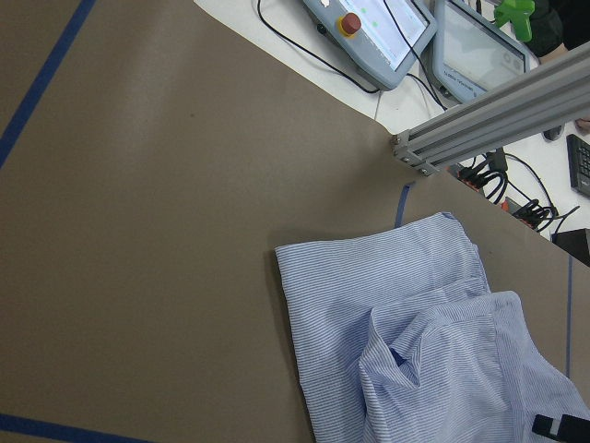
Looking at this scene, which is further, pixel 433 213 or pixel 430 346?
pixel 433 213

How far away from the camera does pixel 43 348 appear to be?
312 millimetres

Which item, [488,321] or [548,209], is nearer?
[488,321]

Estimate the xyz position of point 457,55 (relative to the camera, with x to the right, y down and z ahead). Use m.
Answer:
(0.308, -0.319, 0.814)

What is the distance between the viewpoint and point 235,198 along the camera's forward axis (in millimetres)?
420

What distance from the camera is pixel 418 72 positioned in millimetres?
782

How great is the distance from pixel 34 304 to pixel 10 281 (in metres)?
0.023

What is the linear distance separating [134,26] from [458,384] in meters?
0.523

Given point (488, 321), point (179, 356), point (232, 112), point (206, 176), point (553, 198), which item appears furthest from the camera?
point (553, 198)

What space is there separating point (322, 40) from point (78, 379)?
1.862 feet

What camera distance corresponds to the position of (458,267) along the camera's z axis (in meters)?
0.560

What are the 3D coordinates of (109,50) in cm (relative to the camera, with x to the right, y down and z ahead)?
(-16.5, -15.4, 38.0)

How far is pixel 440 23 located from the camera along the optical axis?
0.800m

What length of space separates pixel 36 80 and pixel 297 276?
0.282 meters

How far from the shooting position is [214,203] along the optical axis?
40.7 centimetres

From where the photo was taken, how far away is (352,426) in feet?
1.425

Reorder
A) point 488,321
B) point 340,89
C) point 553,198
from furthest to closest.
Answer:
1. point 553,198
2. point 340,89
3. point 488,321

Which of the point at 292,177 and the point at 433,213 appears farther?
the point at 433,213

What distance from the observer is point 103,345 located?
1.093 ft

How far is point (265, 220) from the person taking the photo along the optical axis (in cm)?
43.4

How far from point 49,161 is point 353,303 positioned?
0.320 meters

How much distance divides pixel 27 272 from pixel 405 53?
644mm

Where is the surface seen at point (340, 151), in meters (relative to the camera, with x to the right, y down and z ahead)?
(0.053, -0.085, 0.505)
